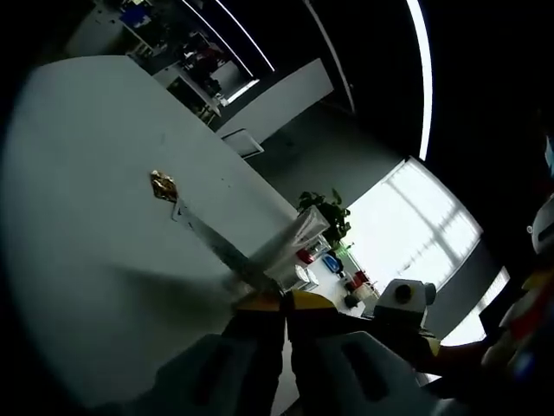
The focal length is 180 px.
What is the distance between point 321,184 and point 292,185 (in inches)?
20.22

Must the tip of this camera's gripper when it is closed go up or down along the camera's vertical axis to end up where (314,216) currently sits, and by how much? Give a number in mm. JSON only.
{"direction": "up", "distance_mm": 38}

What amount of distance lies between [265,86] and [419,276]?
354.2cm

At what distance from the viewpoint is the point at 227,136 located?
1.121m

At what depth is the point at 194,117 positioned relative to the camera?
80.9 cm

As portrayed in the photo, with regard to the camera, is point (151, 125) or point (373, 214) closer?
point (151, 125)

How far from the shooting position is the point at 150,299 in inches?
5.51

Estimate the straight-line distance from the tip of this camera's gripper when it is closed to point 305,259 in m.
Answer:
0.172

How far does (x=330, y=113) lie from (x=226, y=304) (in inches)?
155.28

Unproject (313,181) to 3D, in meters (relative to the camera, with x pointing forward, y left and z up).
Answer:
(2.940, -0.534, 0.420)

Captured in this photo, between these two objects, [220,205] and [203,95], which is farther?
[203,95]

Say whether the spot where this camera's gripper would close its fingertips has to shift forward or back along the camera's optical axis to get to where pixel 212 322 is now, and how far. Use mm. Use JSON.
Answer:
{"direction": "forward", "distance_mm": 67}

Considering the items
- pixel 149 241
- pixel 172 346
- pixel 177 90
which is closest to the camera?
pixel 172 346

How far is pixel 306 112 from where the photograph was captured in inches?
142.97

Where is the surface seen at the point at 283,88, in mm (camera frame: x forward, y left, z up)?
(2456, -39, 1865)

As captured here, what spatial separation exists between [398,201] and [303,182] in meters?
1.565

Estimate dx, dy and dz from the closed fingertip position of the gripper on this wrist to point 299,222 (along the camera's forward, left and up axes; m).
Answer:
(0.119, -0.027, 0.031)

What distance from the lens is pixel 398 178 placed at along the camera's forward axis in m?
2.364

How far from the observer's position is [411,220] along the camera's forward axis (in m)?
2.049

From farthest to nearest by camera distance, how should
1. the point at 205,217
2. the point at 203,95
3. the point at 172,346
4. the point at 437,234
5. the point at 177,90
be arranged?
the point at 177,90, the point at 203,95, the point at 437,234, the point at 205,217, the point at 172,346

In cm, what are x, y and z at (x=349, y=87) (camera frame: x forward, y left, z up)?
(254.5, -119.3, 208.4)

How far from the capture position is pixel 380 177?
8.157 ft

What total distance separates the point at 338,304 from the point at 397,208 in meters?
2.058

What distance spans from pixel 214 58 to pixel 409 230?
4951mm

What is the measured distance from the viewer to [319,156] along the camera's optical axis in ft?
10.067

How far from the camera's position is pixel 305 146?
10.718ft

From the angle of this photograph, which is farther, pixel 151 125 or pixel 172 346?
pixel 151 125
